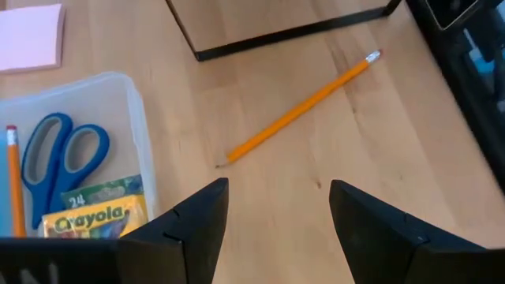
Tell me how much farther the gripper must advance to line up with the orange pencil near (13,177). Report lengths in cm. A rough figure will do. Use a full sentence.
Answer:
Depth-wise, along the approach, the orange pencil near (13,177) lies in front of the fingers by 10 centimeters.
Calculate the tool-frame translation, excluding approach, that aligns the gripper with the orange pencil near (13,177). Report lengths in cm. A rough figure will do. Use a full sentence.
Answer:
To line the gripper up with the orange pencil near (13,177) in its own frame, it should move 22 centimeters left and 5 centimeters down.
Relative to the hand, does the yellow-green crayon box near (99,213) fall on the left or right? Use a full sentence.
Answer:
For alignment with the yellow-green crayon box near (99,213), the direction of travel is left.
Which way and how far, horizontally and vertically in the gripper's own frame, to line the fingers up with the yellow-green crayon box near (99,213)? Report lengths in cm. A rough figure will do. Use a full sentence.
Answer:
The alignment correction needed for the yellow-green crayon box near (99,213) in the gripper's frame is 12 centimeters left and 6 centimeters down.
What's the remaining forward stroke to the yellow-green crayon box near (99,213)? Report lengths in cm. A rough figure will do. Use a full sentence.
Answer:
In the gripper's forward direction, the gap from the tips to the yellow-green crayon box near (99,213) measures 6 centimeters.
